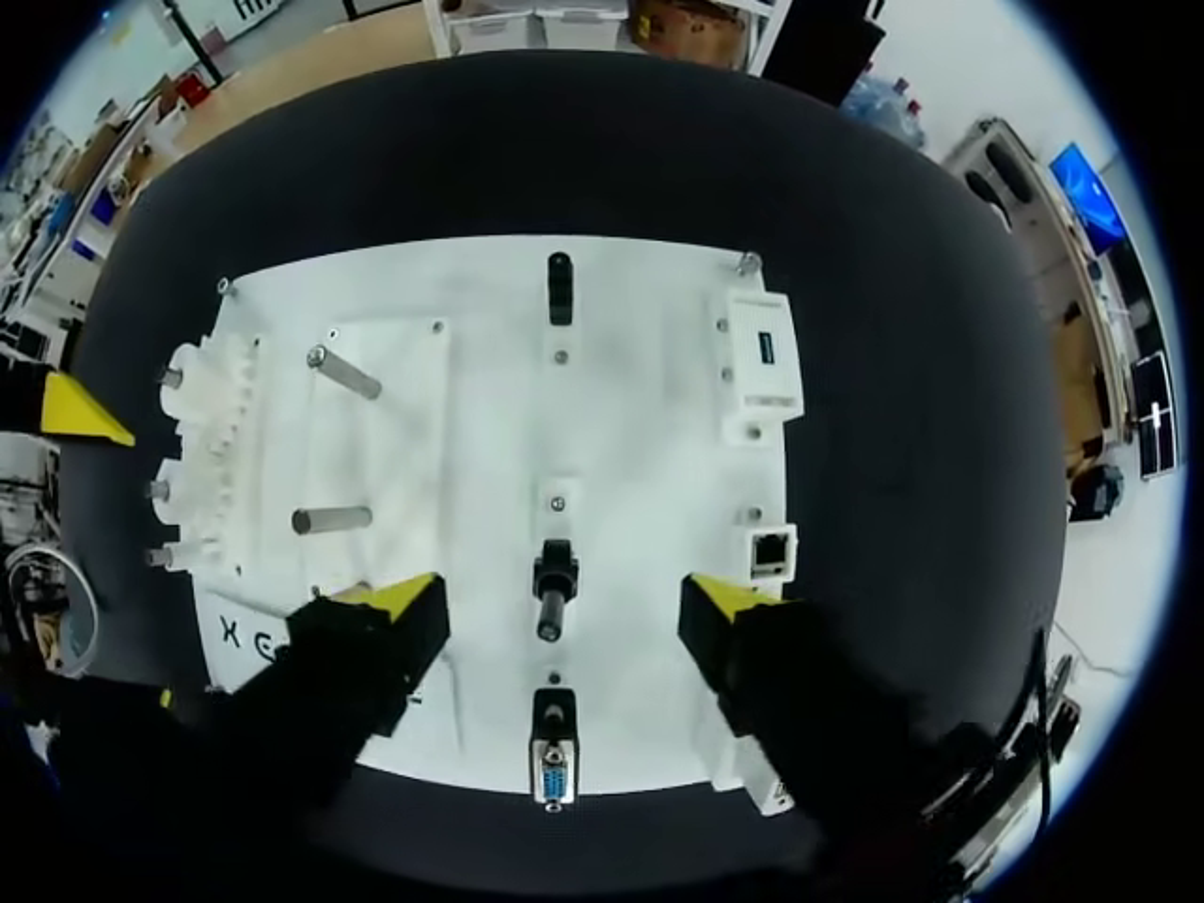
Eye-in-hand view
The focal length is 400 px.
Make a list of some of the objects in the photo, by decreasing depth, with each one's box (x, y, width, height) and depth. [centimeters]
1. white assembly board: [181, 237, 605, 557]; 14.6 cm
2. metal peg: [292, 506, 80, 30]; 11.6 cm
3. metal peg: [307, 344, 75, 57]; 10.2 cm

